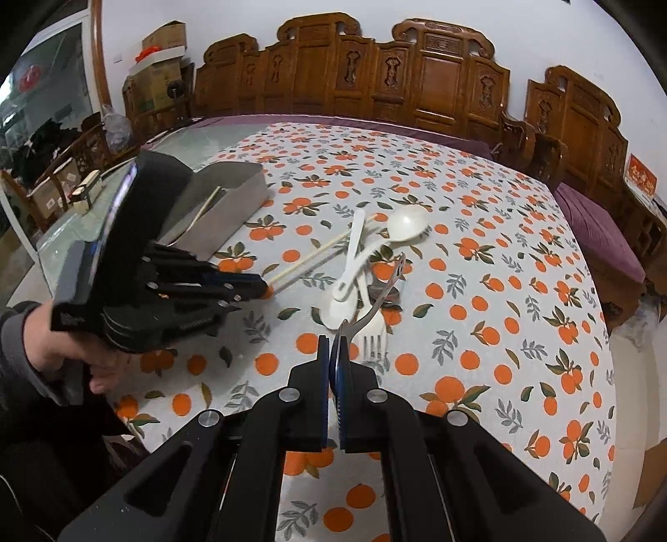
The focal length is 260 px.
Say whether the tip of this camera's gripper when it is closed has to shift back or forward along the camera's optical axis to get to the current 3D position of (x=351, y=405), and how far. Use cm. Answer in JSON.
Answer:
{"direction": "back", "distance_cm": 5.0}

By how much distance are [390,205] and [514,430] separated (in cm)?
32.8

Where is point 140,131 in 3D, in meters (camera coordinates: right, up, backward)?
(-1.374, 1.072, -1.217)

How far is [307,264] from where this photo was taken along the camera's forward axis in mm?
285

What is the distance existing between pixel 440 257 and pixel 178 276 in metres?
0.280

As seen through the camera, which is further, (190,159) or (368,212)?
(190,159)

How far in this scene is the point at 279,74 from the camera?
1159mm

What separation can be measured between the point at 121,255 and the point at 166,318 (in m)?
0.044

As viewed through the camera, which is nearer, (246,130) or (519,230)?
(519,230)

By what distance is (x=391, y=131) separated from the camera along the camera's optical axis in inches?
38.61

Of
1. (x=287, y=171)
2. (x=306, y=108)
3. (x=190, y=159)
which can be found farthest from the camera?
(x=306, y=108)

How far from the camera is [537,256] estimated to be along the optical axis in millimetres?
296

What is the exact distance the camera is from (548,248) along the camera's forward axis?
1.019ft

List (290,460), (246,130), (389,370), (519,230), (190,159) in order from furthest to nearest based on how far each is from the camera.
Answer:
(246,130) → (190,159) → (519,230) → (389,370) → (290,460)

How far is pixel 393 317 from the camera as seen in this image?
0.779 ft

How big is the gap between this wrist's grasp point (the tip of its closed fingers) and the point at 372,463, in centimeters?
10.3

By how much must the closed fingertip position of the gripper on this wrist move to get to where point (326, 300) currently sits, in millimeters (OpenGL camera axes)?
(-6, 18, -113)

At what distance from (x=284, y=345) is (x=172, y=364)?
0.372 feet

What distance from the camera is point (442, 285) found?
26.3cm

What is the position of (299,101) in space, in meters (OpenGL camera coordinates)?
(-0.188, 1.046, -1.217)

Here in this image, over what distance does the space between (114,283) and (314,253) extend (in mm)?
218

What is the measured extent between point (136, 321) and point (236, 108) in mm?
1830

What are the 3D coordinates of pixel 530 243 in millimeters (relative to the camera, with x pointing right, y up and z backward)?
(316, 61, -317)

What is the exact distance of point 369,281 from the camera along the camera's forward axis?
0.258 meters

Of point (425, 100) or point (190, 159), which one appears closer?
point (190, 159)

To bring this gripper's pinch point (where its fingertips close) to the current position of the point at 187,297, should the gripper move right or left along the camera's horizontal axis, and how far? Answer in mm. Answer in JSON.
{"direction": "left", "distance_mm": 98}

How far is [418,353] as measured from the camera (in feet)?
0.695
